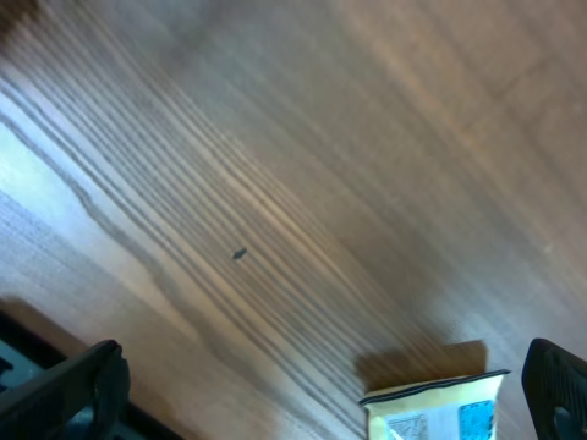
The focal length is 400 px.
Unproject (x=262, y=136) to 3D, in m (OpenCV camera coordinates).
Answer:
(-0.023, -0.065, 0.310)

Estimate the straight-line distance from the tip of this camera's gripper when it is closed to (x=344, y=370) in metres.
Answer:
0.286

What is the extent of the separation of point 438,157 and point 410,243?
0.076 metres

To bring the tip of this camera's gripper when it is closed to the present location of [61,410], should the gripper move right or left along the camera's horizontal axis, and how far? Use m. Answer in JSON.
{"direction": "left", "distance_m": 0.050}

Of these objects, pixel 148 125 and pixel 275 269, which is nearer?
pixel 148 125

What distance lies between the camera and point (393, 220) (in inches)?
12.86

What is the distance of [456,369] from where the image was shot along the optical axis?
36.1 centimetres

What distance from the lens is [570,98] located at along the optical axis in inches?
12.05

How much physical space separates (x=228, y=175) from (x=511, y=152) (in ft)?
0.765

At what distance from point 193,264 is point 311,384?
15.2 centimetres

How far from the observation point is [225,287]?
338 mm

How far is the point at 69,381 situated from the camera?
7.9cm

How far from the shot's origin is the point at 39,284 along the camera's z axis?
33.5 centimetres

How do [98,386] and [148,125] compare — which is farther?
[148,125]

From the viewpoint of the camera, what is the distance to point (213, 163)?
1.031ft

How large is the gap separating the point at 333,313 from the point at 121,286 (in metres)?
0.177

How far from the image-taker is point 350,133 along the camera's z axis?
310 mm

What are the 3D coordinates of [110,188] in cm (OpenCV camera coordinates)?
(-14.0, -2.4, 31.8)

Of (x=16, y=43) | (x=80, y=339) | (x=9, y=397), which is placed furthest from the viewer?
(x=80, y=339)

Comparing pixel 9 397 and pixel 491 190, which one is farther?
pixel 491 190

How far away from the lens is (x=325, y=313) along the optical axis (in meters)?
0.345

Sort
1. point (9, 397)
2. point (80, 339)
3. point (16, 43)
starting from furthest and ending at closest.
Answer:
point (80, 339)
point (16, 43)
point (9, 397)

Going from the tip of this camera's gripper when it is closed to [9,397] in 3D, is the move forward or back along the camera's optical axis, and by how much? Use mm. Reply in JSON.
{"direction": "back", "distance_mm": 23}

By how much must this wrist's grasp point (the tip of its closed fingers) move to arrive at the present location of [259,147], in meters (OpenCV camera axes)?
(-0.033, -0.090, 0.217)

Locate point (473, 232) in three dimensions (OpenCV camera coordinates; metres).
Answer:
(0.156, 0.011, 0.330)

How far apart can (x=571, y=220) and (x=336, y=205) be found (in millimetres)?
211

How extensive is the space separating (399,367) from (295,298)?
0.119 meters
